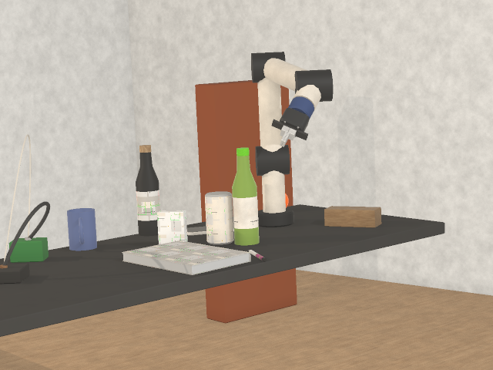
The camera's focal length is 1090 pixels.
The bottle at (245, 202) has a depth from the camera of 8.5 ft.
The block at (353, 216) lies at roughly 9.1 ft from the camera.
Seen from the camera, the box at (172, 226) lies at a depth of 8.5 ft.
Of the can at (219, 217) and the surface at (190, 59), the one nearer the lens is the can at (219, 217).
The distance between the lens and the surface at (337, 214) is 9.2 ft.
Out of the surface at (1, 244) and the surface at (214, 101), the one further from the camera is the surface at (1, 244).
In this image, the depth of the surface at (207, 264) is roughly 7.7 ft.
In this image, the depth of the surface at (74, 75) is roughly 19.8 ft.
